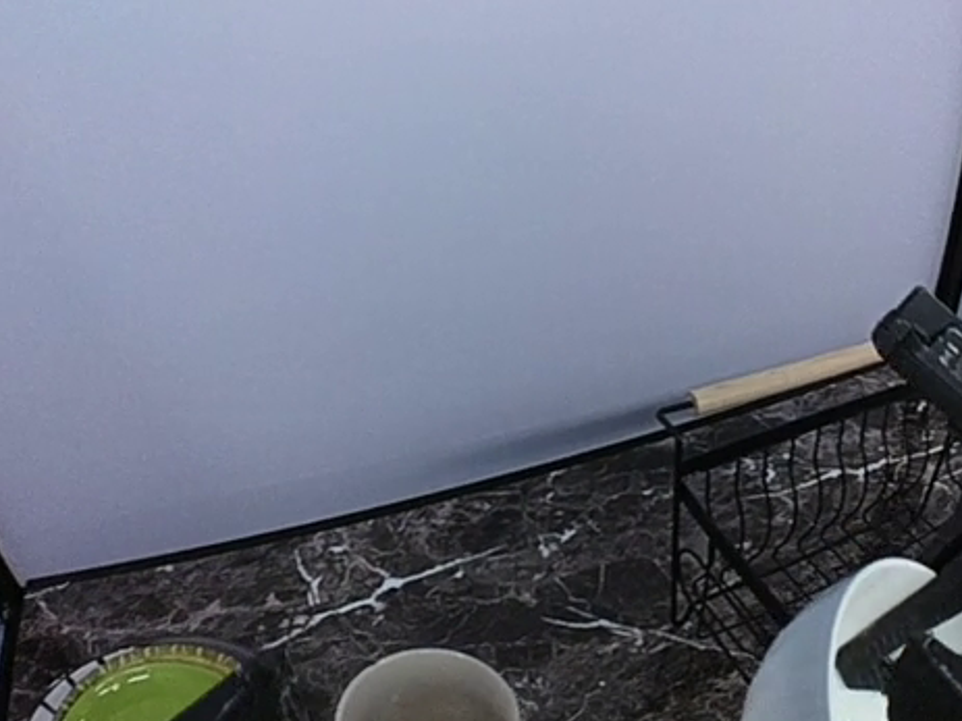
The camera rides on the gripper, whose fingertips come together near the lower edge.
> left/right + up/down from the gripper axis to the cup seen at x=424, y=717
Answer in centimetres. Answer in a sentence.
It's 9.3cm to the left and 26.9cm down.
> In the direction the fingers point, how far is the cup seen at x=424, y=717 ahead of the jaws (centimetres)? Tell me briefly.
16.9cm in the pointing direction.
